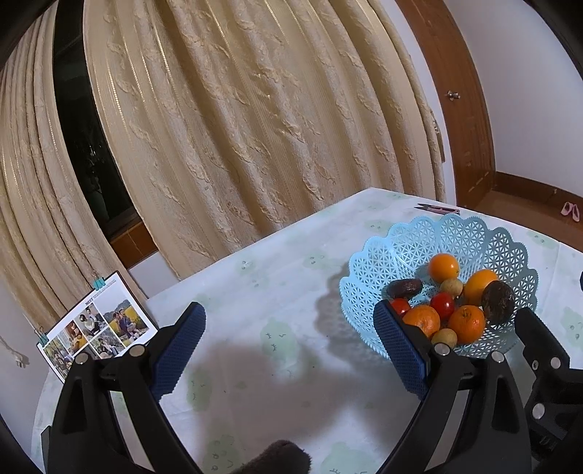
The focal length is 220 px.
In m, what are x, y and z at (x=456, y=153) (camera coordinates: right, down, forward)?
(1.127, -0.590, 1.114)

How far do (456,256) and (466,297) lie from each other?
77 mm

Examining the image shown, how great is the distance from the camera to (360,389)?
16.4 cm

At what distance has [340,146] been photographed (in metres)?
0.741

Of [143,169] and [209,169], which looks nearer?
[143,169]

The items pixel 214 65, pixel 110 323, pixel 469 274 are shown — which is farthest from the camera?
pixel 214 65

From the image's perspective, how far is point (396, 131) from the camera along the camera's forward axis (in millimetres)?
750

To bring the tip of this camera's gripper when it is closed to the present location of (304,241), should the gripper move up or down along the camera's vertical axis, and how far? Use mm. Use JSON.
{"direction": "up", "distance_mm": 33}

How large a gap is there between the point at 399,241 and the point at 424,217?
1.91 inches

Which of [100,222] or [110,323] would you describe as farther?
[100,222]

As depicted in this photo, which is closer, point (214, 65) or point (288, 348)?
point (288, 348)

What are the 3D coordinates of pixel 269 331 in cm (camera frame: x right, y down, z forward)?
(-2.6, 11.8, 27.5)

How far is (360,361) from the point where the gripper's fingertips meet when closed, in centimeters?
12.6

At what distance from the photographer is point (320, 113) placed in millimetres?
693

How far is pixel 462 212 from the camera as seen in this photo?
316 millimetres

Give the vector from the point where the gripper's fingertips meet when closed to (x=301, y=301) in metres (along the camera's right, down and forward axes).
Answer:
(0.018, 0.050, 0.173)

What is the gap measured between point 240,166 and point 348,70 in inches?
21.26

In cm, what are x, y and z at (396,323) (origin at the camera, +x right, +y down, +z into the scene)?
(4.7, 3.6, 8.5)

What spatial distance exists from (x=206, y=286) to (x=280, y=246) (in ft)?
0.572

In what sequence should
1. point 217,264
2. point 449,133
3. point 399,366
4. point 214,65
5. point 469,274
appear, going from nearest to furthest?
point 399,366, point 469,274, point 217,264, point 214,65, point 449,133

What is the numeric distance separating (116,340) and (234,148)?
1.746 ft

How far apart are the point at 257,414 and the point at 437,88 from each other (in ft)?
5.346

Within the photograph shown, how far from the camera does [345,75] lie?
2.067 feet

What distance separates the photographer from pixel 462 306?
0.502 ft

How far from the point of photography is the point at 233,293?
37.9 centimetres

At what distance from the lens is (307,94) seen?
660 millimetres

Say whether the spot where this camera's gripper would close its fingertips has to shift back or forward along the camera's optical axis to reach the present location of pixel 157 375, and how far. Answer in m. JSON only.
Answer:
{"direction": "back", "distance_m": 0.072}
